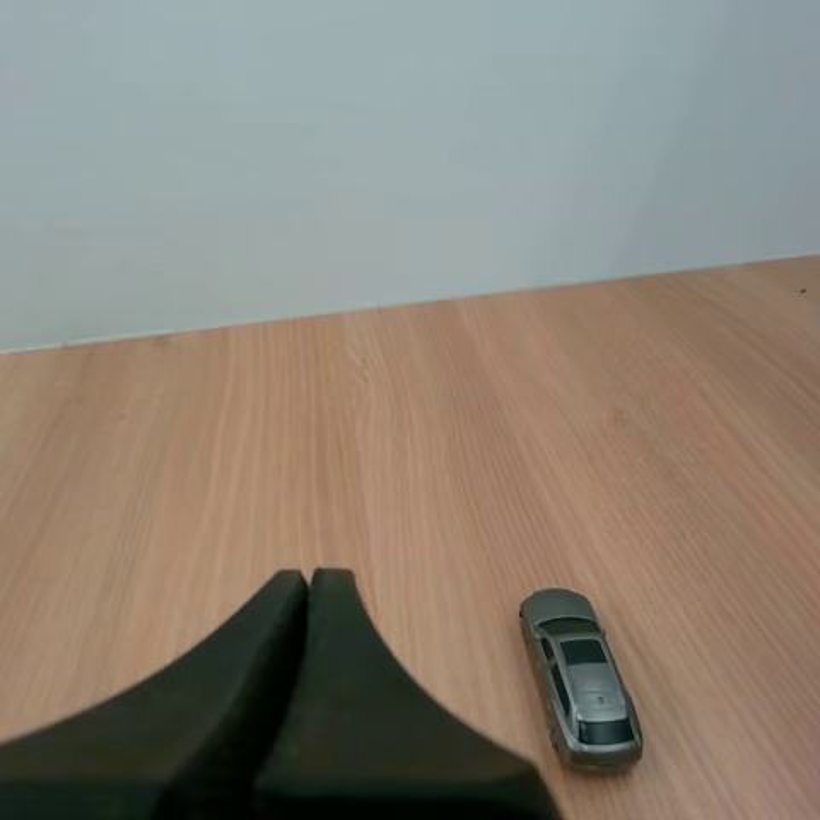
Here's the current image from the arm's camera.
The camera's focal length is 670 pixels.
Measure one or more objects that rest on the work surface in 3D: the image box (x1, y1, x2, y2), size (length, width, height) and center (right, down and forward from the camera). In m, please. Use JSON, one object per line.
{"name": "gray object", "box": [519, 589, 644, 770], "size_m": [0.065, 0.027, 0.022], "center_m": [0.056, 0.092, 0.230]}

